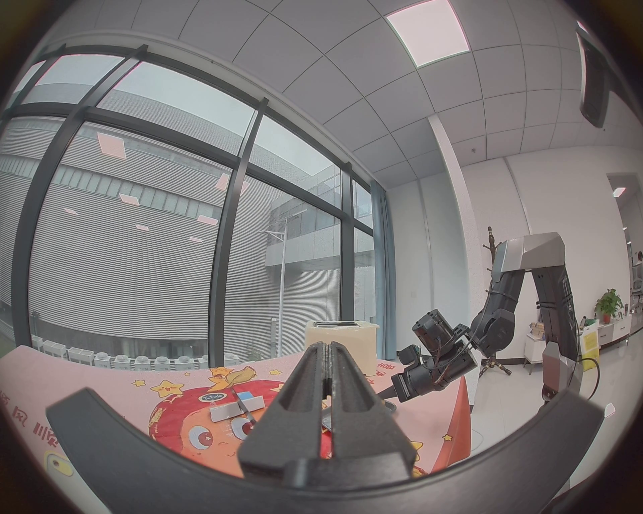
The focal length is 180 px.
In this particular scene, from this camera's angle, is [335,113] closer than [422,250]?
Yes

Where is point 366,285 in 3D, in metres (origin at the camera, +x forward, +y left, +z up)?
(2.374, -0.639, -0.382)

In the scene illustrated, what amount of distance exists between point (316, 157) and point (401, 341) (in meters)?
2.79

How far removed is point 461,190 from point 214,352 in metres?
2.47

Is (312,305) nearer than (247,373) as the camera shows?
No

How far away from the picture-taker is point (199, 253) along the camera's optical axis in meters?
1.06

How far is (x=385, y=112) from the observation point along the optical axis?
1.55 metres

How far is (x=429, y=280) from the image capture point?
2.20m

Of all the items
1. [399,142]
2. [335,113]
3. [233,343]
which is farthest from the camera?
[399,142]

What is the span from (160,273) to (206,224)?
461 mm

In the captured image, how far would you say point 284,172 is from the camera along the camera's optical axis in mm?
1632

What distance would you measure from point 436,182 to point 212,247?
3.12 metres

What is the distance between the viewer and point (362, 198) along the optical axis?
8.629 feet

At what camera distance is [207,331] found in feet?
3.34

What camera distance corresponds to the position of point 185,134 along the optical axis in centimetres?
91.3

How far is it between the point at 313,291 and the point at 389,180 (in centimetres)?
232.0

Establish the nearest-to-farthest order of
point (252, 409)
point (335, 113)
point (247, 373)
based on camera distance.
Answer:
point (252, 409), point (247, 373), point (335, 113)

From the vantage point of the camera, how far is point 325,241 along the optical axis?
194.3cm

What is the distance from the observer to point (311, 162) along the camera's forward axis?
1950mm

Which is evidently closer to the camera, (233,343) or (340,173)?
(233,343)

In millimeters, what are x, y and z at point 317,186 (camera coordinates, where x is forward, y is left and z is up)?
(1979, 28, 835)

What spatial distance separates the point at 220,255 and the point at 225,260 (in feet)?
0.15

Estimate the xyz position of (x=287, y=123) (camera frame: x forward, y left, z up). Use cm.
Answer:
(167.1, 36.5, 151.9)
